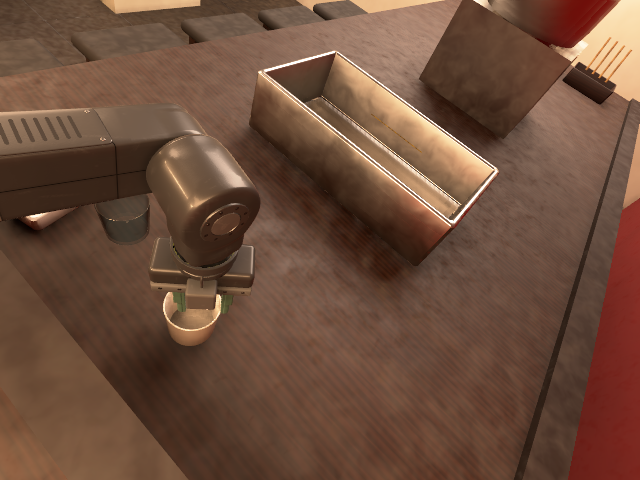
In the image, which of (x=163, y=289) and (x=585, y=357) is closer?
(x=163, y=289)

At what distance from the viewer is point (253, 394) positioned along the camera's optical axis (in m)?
0.54

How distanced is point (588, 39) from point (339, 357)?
3539 millimetres

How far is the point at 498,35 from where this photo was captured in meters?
1.16

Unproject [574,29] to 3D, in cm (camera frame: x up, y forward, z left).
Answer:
(65.0, 109.1, -78.6)

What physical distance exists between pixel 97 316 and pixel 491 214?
965 millimetres

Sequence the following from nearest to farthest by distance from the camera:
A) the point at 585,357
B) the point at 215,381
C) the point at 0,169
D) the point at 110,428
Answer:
1. the point at 0,169
2. the point at 110,428
3. the point at 215,381
4. the point at 585,357

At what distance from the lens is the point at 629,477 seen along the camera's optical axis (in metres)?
1.33

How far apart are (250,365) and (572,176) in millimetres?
1350

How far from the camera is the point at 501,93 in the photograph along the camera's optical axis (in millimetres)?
1238

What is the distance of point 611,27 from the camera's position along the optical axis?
2.70 meters

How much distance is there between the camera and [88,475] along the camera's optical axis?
28.4 centimetres

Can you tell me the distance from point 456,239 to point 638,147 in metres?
3.19

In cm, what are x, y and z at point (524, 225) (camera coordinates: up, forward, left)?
(4.2, 102.1, -59.1)

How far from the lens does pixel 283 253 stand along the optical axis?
0.70 meters

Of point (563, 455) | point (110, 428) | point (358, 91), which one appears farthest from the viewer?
point (358, 91)

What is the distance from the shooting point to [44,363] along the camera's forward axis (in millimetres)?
319

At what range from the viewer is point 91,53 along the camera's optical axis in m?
1.42

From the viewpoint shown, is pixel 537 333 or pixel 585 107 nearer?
pixel 537 333

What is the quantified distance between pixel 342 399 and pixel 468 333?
0.32 m

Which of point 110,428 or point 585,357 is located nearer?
point 110,428

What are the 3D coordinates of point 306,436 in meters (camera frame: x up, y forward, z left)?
(-0.291, 0.524, 0.020)

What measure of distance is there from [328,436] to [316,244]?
356mm
